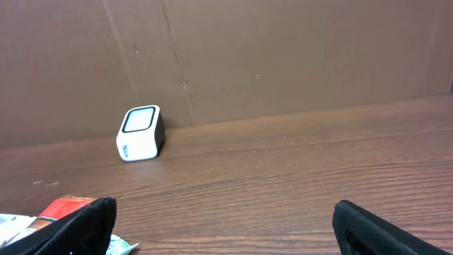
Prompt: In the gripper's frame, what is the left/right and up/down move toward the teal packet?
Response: 13.9 centimeters to the left and 20.1 centimeters down.

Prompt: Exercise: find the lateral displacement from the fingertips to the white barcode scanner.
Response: Looks like 18.7 centimeters to the left.

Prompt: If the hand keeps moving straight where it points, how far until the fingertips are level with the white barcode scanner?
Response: About 37.5 centimeters along the axis.

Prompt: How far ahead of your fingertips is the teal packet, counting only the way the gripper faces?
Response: 14.1 centimeters along the approach axis.

